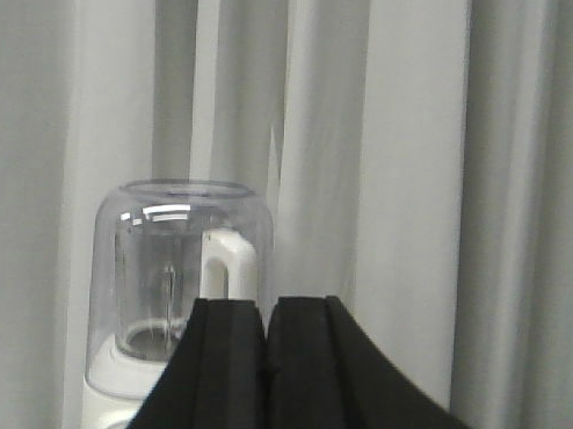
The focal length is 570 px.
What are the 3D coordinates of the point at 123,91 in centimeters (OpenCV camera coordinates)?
(-19.6, -14.9, 68.2)

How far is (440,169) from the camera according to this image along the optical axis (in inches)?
29.89

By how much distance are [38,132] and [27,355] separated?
283 mm

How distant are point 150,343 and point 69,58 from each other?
357 mm

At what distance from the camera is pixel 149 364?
1.977 ft

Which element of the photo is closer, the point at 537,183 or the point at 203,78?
the point at 203,78

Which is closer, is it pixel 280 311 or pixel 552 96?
pixel 280 311

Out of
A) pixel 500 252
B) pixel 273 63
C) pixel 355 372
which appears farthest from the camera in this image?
pixel 500 252

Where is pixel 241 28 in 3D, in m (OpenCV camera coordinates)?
(-0.055, -0.233, 0.707)

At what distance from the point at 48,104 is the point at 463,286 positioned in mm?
592

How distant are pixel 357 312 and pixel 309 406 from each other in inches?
27.92

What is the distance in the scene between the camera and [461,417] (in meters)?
0.801

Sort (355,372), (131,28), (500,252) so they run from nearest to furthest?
(355,372) → (131,28) → (500,252)

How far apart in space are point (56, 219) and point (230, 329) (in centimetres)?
69.3

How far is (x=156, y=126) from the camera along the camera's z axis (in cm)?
70.5

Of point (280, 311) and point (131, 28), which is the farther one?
point (131, 28)

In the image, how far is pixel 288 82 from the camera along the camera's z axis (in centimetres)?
72.1

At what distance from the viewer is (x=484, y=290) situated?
0.794 meters

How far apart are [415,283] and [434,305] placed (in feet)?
0.121

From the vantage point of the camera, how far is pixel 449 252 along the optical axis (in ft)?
2.524

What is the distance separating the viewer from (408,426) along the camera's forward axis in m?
0.073

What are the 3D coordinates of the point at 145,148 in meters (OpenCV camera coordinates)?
(-0.173, -0.081, 0.699)

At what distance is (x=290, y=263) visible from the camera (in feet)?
2.452
